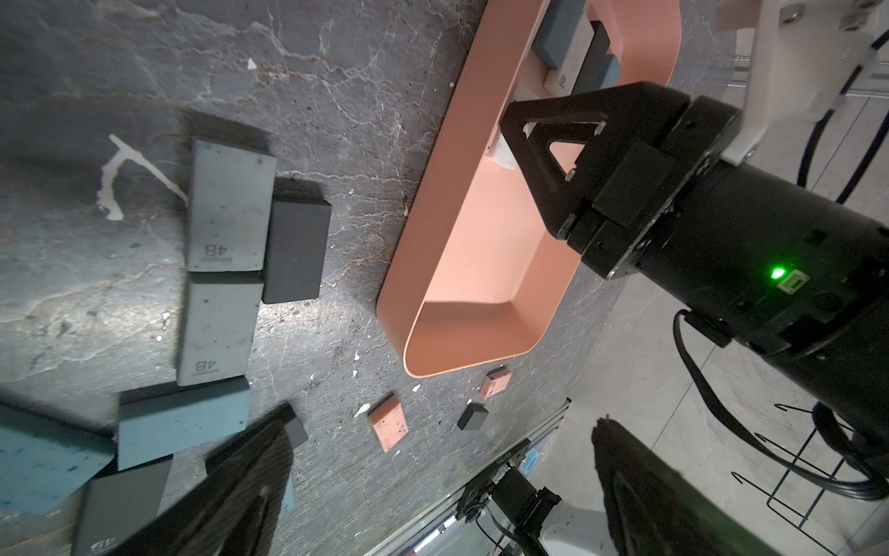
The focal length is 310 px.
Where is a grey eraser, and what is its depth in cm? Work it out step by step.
Location: (223, 296)
Edges: (213, 380), (226, 272)
Apparent size = sqrt((226 - 213)**2 + (380 - 272)**2) = 109 px
True size ~ 4.6 cm
Depth = focal length * true size / apparent size = 310 * 4.6 / 109 = 13.1 cm
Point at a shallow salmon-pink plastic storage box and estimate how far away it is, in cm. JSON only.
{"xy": [479, 274], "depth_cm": 25.3}
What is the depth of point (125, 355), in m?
0.117
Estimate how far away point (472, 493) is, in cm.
47.2
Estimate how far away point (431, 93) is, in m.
0.159
